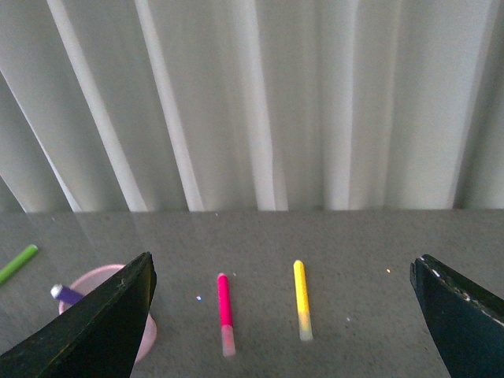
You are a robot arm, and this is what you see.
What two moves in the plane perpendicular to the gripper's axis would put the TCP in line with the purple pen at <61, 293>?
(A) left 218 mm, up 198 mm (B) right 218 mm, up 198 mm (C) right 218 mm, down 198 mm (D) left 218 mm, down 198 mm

D

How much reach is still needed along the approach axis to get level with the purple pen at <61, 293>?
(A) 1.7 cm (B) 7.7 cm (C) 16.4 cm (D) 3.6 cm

C

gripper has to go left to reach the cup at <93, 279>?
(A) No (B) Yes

B

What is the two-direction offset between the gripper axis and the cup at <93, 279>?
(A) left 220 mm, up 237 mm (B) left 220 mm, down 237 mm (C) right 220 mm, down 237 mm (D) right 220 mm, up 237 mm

B

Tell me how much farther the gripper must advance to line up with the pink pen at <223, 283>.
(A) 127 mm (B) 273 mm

B

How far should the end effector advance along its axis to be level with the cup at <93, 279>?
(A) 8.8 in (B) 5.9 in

A

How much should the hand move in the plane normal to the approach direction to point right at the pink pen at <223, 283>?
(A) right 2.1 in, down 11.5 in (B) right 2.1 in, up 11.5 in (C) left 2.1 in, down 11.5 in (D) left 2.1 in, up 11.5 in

C

